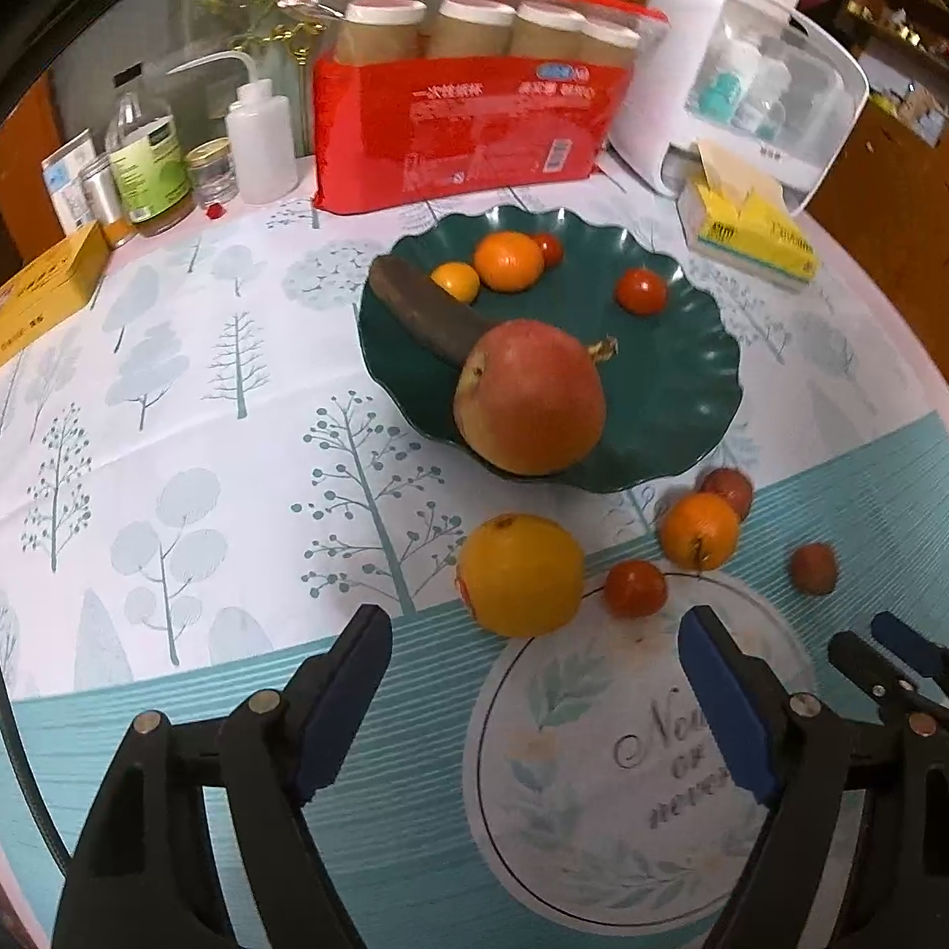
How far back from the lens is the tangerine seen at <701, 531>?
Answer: It's about 20 cm away.
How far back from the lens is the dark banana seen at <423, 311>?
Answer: It's about 22 cm away.
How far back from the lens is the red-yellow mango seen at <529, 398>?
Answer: It's about 17 cm away.
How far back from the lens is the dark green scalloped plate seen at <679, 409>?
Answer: It's about 26 cm away.
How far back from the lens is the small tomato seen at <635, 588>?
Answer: It's about 19 cm away.
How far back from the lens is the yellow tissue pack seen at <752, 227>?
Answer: It's about 32 cm away.
